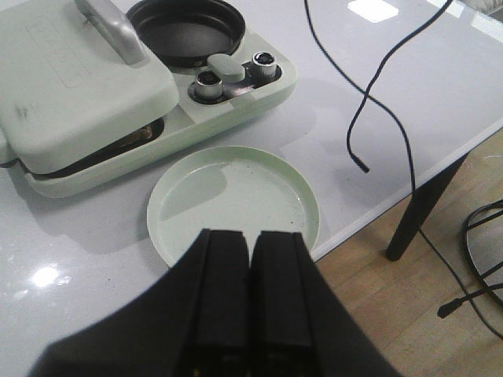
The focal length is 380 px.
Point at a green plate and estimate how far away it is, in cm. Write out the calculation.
Location: (244, 188)
Opposite edges: (146, 212), (312, 191)
Size in the image = √((312 - 146)² + (212 - 191)²) = 167 px
True size ≈ 18.4 cm
Depth = focal length · true size / size in the image = 380 · 18.4 / 167 = 41.9 cm
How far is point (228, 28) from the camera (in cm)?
57.7
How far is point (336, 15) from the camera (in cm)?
74.0
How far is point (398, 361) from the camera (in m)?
1.090
